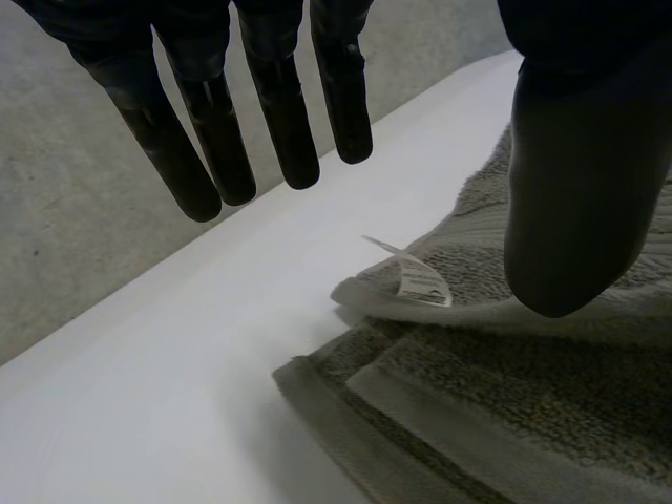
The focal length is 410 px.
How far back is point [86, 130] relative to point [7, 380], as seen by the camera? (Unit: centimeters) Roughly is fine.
8 centimetres
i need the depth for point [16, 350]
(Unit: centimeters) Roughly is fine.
54 centimetres
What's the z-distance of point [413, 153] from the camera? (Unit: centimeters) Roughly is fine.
50 centimetres
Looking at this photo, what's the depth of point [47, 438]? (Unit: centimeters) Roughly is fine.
31 centimetres
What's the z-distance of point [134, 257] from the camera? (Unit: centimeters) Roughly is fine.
60 centimetres
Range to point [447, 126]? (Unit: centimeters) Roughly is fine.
53 centimetres
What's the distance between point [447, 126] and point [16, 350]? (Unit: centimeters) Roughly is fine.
64 centimetres
